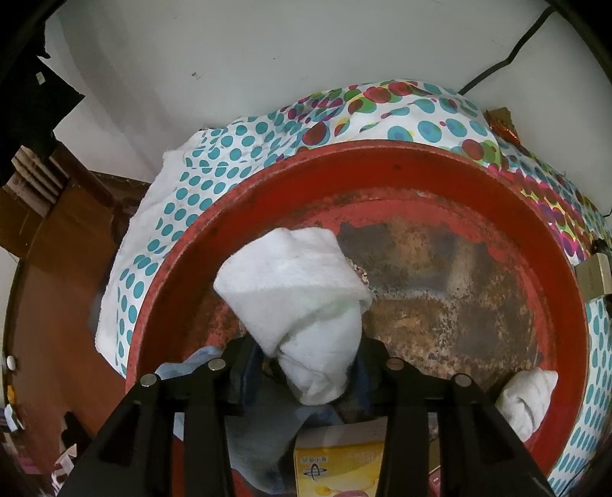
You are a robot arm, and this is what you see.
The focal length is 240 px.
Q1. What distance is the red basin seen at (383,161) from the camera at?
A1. 14.5cm

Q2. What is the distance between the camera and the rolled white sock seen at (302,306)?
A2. 8.7cm

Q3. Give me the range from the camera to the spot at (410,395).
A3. 5.8cm

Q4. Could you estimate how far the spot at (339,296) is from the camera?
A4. 9.1cm

